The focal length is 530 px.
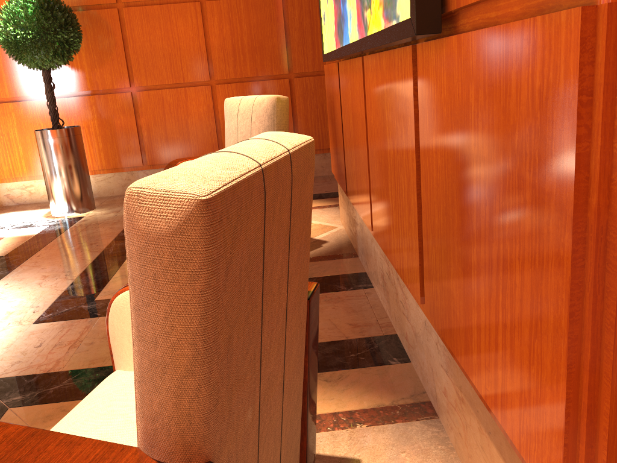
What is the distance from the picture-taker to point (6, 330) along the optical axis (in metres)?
2.57

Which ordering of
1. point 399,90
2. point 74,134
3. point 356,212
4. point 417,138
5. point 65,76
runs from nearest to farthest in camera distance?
point 417,138, point 399,90, point 356,212, point 74,134, point 65,76

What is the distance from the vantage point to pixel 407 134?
1570mm

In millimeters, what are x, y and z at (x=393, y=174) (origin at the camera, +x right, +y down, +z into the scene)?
(288, -121, 1814)

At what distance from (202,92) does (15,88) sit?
1.83m

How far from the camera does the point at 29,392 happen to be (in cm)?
201

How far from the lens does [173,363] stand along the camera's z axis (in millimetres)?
683

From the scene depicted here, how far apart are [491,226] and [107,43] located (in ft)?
16.8

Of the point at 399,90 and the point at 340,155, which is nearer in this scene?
the point at 399,90

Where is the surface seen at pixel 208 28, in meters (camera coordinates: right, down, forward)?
(-0.99, -1.80, 5.29)

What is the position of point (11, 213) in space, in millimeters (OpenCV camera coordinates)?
(-2895, 35, 5197)

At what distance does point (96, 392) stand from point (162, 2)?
4726 millimetres

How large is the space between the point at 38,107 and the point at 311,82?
2754 millimetres

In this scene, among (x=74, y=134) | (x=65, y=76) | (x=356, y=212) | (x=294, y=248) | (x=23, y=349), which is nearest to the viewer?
(x=294, y=248)

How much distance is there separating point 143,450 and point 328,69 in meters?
3.02

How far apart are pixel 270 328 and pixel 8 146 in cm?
546

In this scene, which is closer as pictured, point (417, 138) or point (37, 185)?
point (417, 138)

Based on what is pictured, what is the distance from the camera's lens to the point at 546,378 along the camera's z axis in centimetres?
84

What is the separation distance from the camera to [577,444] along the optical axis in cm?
80

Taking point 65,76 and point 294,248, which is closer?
point 294,248

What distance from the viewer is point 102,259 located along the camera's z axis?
139 inches

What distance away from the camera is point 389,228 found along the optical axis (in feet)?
6.45

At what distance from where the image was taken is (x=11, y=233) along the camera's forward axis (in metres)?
4.42
